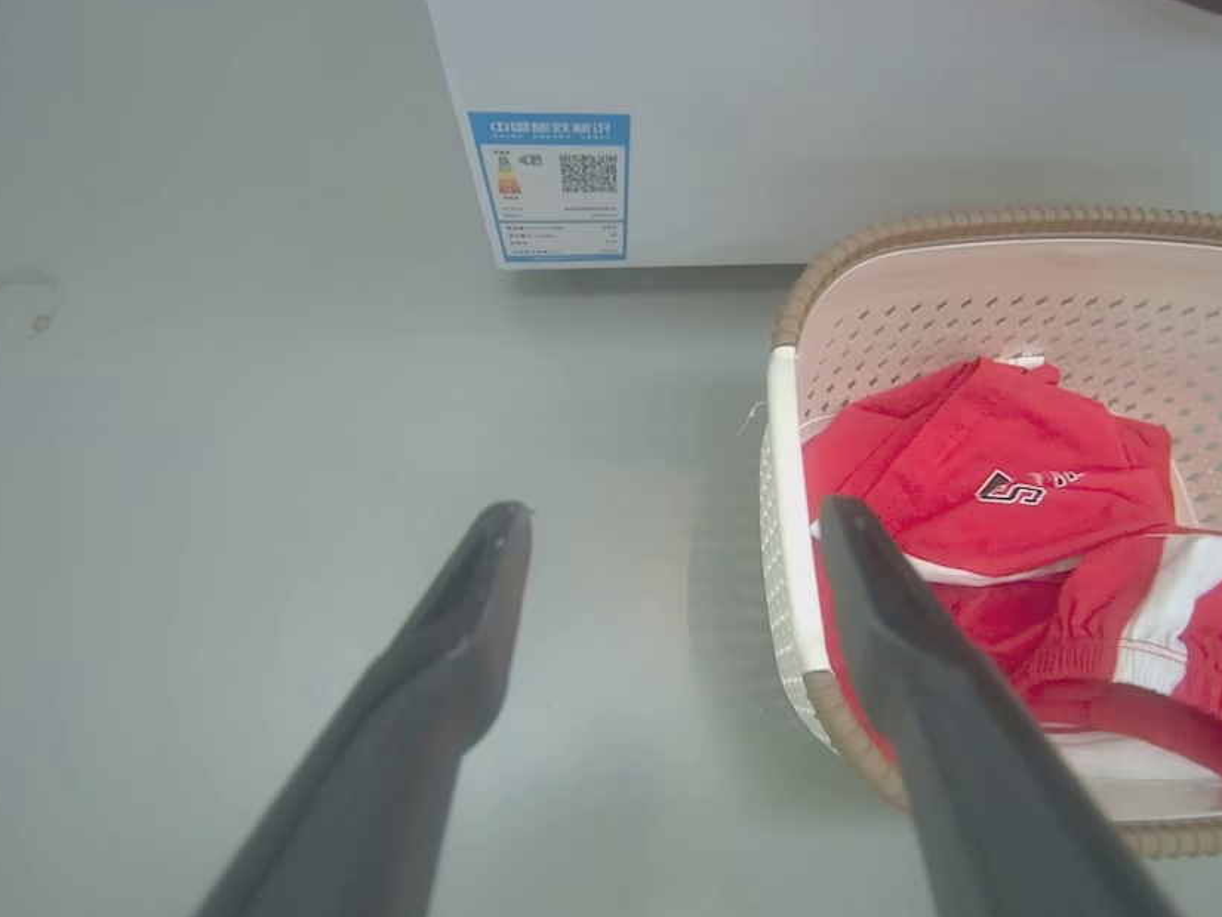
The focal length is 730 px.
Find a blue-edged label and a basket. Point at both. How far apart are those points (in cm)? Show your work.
Blue-edged label: pixel (553, 156), depth ≈ 32.4 cm
Basket: pixel (1218, 322), depth ≈ 35.6 cm
Gap across the image ≈ 33.2 cm
Depth gap = 35.6 - 32.4 = 3.2 cm
Distance = √(gap across the image² + depth gap²) = √(33.2² + 3.2²) = 33.4 cm
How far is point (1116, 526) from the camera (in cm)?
32.0
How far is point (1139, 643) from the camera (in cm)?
27.4
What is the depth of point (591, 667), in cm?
37.4
